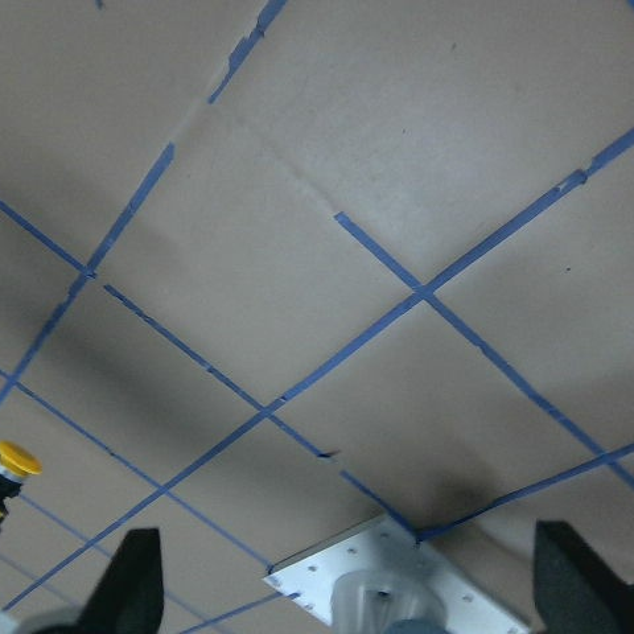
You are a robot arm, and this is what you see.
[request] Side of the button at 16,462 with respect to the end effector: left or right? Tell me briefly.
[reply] Easy: left.
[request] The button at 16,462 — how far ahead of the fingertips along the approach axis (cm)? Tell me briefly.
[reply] 34.0 cm or so.
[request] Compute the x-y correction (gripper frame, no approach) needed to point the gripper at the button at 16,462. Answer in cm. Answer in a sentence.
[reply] It's 24.7 cm to the left and 9.4 cm down in the gripper's frame.
